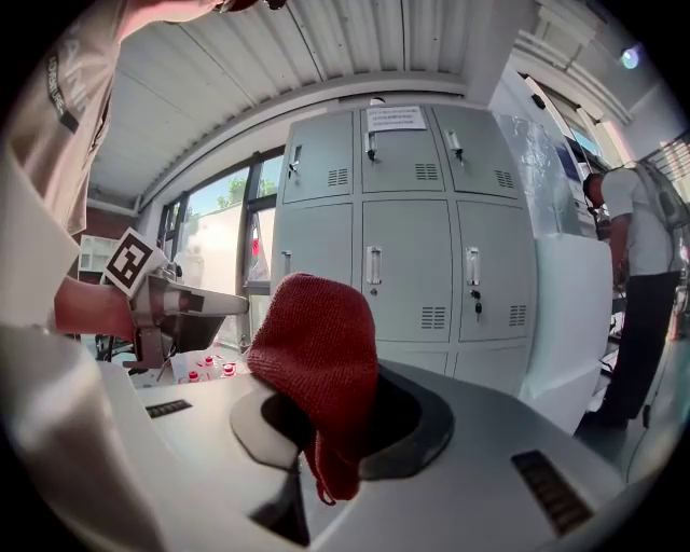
**Camera distance of pixel <210, 231> (inches)? Leave out the unit.**
63.6

**How far does pixel <390, 328> lie from the point of view of this shot (inches)? Leave out the unit.**
17.7

**Tell me which of pixel <221, 254> and pixel <468, 182> sits nearer to the lens.**
pixel <468, 182>

**Would you say pixel <333, 134> lies more than 11 inches from where the camera is? Answer yes or no.**
Yes.

**What's the depth of pixel <484, 350> in this frame (inches)? Leave out the unit.**
15.1

**Let me check the distance from pixel <468, 182> to pixel <390, 328>. (Unit: inches) Leave out the unit.**
20.7

